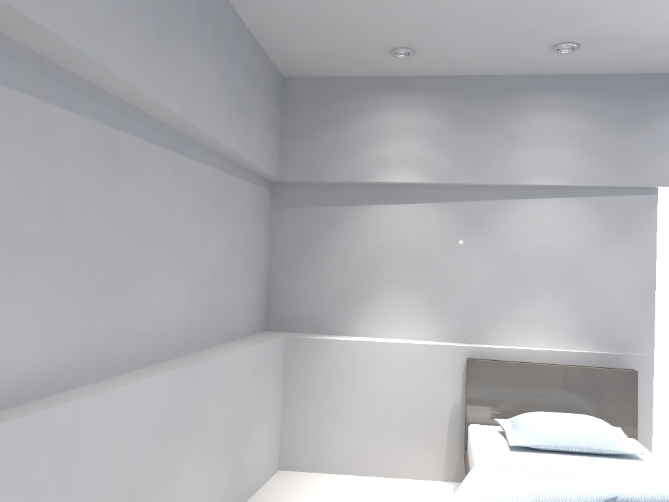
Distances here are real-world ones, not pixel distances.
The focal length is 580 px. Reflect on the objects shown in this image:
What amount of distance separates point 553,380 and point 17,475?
306 centimetres

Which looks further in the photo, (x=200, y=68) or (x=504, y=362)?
(x=504, y=362)

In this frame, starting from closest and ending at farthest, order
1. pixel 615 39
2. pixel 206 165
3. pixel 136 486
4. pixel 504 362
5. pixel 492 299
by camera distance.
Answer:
pixel 136 486 < pixel 206 165 < pixel 615 39 < pixel 504 362 < pixel 492 299

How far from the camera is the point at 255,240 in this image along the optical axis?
397 cm

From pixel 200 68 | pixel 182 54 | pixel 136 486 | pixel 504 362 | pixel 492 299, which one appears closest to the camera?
pixel 136 486

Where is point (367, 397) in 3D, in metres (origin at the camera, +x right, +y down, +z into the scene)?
(0.22, 0.98, 3.89)

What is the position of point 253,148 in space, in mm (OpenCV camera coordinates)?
(-498, -630, 3547)

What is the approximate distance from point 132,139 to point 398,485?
8.81 feet

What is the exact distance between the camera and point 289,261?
4.25 meters

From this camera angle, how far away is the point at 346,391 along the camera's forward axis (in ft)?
12.8

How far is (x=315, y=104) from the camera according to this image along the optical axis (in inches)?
164

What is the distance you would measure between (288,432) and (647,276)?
102 inches

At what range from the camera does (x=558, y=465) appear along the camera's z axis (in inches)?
105

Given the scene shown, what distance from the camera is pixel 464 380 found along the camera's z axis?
3.85m

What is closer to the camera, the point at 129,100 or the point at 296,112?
the point at 129,100

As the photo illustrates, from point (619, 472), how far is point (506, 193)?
6.19 feet

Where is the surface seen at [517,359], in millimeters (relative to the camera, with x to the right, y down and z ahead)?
(1212, 719, 3831)

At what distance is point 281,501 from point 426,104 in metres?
2.74

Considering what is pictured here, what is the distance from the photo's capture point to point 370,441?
3.88m

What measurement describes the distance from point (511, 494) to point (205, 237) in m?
1.94

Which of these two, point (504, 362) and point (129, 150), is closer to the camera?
point (129, 150)

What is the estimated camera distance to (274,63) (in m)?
3.93

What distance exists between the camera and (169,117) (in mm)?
2540
